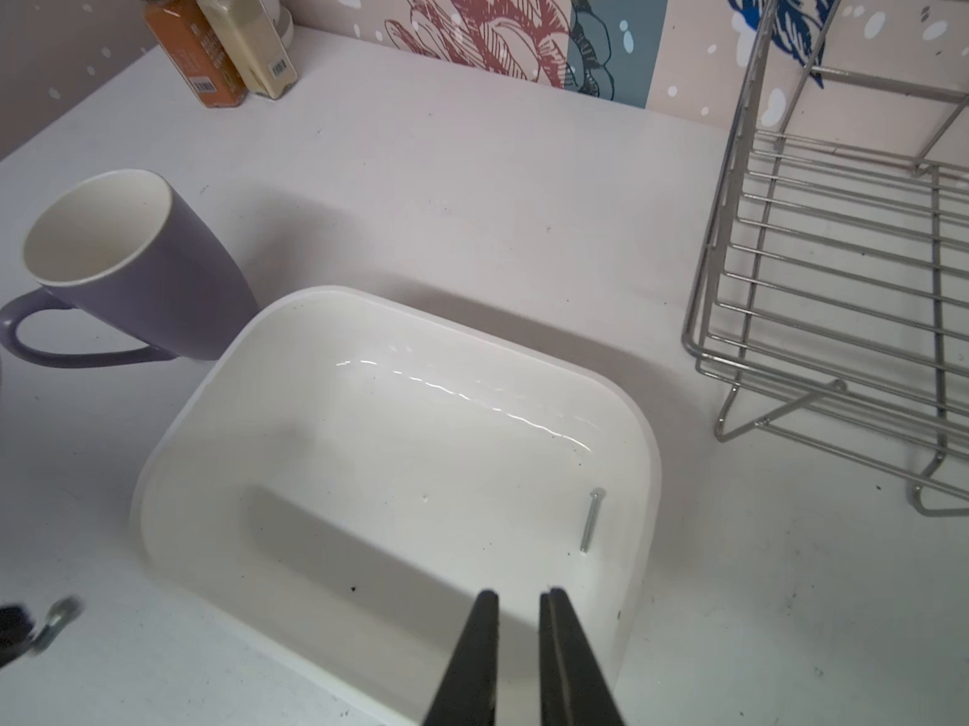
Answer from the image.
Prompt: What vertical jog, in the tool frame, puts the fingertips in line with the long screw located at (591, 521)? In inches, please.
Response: down 4

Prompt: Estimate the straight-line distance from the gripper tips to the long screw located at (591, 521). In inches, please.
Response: 6

